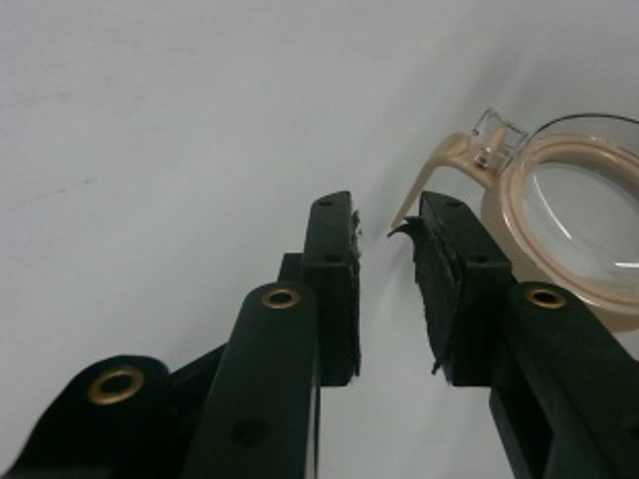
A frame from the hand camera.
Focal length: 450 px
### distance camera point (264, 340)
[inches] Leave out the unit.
2.6

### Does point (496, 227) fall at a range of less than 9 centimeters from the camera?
No.

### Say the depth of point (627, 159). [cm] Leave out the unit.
17.3

